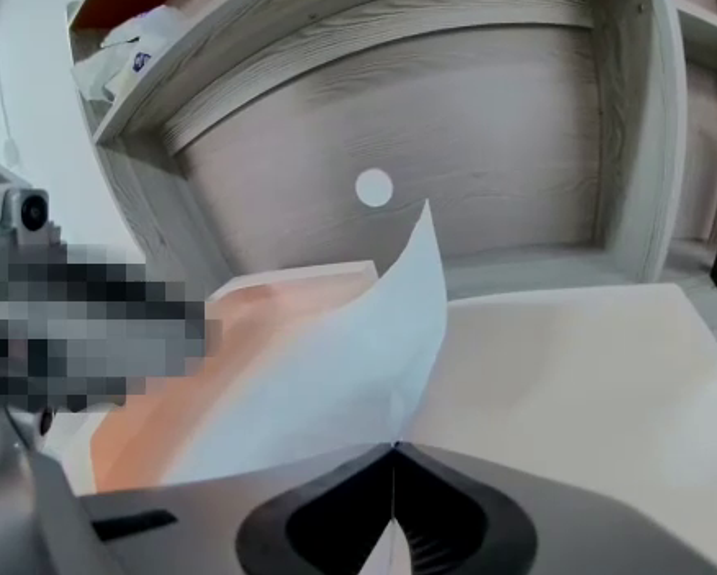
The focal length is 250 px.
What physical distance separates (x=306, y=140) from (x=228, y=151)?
13.0 cm

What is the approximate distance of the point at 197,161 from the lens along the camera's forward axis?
1.190 feet

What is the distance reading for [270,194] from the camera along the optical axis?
367 millimetres

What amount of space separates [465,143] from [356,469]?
331 millimetres

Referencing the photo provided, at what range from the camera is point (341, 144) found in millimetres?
306

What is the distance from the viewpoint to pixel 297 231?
1.274 feet

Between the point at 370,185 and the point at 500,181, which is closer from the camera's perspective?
the point at 500,181

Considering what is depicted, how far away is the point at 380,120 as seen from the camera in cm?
27.8

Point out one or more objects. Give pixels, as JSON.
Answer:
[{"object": "pale table", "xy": [599, 385]}, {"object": "peach folder", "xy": [182, 377]}]

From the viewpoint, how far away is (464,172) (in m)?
0.28

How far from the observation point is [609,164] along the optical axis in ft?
0.63

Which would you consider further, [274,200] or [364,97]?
[274,200]

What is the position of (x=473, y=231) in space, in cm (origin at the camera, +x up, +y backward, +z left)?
(8.0, -31.4, -15.4)

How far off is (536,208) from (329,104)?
0.29 meters

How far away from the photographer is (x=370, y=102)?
26.9 centimetres

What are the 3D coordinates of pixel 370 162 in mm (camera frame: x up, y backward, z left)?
(160, -309, -12)

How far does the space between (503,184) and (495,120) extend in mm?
78
